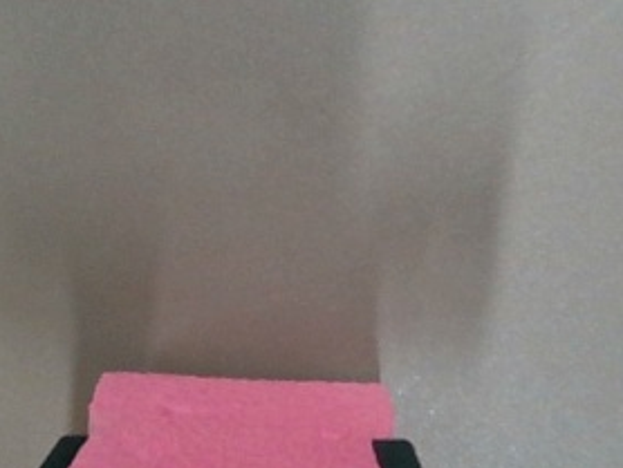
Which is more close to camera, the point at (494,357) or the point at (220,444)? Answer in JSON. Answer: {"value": "point at (220,444)"}
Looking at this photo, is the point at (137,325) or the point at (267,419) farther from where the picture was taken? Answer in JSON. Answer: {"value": "point at (137,325)"}
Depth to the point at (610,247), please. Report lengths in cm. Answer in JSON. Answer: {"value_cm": 18.4}
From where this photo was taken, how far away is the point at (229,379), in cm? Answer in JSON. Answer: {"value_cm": 17.9}
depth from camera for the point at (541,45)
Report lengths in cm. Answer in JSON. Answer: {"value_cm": 17.9}
